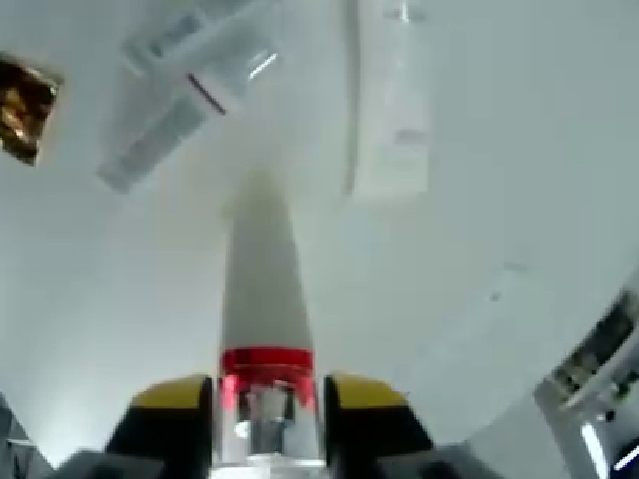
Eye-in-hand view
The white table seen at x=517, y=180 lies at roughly 25 centimeters from the camera.
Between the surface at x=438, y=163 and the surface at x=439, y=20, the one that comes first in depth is the surface at x=439, y=20.
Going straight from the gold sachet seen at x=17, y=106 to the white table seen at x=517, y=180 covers 39 centimeters.
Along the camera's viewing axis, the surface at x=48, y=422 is 35 centimeters out.
